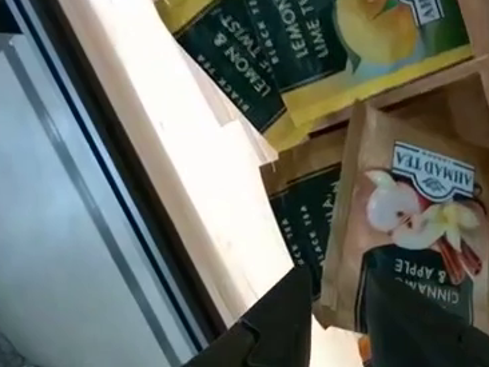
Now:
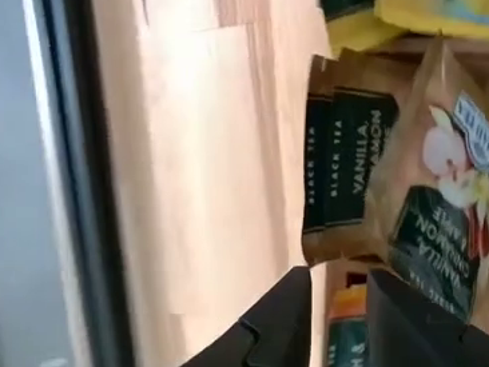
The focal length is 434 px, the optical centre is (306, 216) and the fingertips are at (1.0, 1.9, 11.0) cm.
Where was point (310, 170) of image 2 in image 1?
[296, 252]
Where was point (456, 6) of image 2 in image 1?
[365, 69]
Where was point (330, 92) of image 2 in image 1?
[286, 187]
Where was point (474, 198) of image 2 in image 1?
[441, 231]
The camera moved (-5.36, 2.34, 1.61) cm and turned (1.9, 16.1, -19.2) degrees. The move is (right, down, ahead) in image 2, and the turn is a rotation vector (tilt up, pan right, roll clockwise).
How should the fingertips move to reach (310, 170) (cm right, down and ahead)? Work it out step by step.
Same point in image 1: (296, 252)
Lens distortion: small
With the camera's turn undone = (296, 252) rotated by (-1.9, -16.1, 19.2) degrees = (157, 242)
Disparity in x = 157 - 310 = -153 px
Pixels from centre = 157 - 306 = -149 px
Depth = (focal length · move right - pixels from centre · move ahead) / disparity = (434 · (-5.36) - (-149) · 1.61) / (-153) = (-2326.24 - (-239.89)) / (-153) = -2086.35 / (-153) = 13.6 cm
Right of the camera = (x - centre x) · depth / focal length = (310 - 306) · 13.6 / 434 = 0.1 cm
Down from the camera = (y - centre y) · depth / focal length = (170 - 216) · 13.6 / 434 = -1.4 cm
From the fingertips = (right, down, depth) - fingertips = (0.1, -1.4, 13.6) - (1.0, 1.9, 11.0) = (-0.9, -3.3, 2.6) cm
If I closed now, would that point be between the fingertips? no
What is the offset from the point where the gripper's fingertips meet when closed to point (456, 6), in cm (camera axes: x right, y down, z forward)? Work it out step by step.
Same point in image 1: (365, 69)
Lens distortion: small
With the camera's turn undone = (365, 69) rotated by (-1.9, -16.1, 19.2) degrees = (286, 93)
Disparity in x = 286 - 456 = -170 px
Pixels from centre = 286 - 306 = -20 px
Depth = (focal length · move right - pixels from centre · move ahead) / disparity = (434 · (-5.36) - (-20) · 1.61) / (-170) = (-2326.24 - (-32.2)) / (-170) = -2294.04 / (-170) = 13.5 cm
Right of the camera = (x - centre x) · depth / focal length = (456 - 306) · 13.5 / 434 = 4.7 cm
Down from the camera = (y - centre y) · depth / focal length = (6 - 216) · 13.5 / 434 = -6.5 cm
From the fingertips = (right, down, depth) - fingertips = (4.7, -6.5, 13.5) - (1.0, 1.9, 11.0) = (3.7, -8.4, 2.5) cm
If I closed now, would that point be between the fingertips? no
